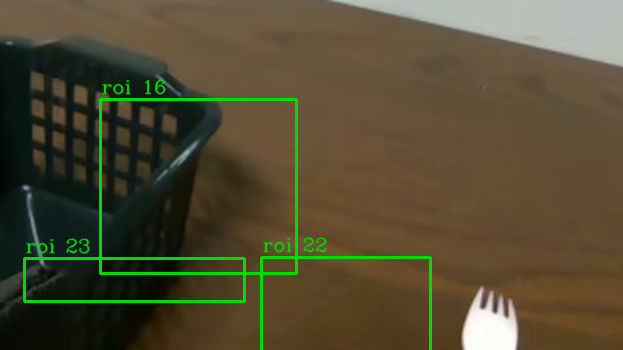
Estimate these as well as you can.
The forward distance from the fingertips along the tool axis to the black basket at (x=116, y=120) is 0.194 meters.
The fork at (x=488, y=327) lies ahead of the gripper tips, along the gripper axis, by 0.156 meters.
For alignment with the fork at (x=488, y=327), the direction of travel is right.
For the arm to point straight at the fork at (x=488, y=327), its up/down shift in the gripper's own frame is 0.156 meters down.
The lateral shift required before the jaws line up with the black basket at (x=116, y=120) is 0.118 meters to the left.
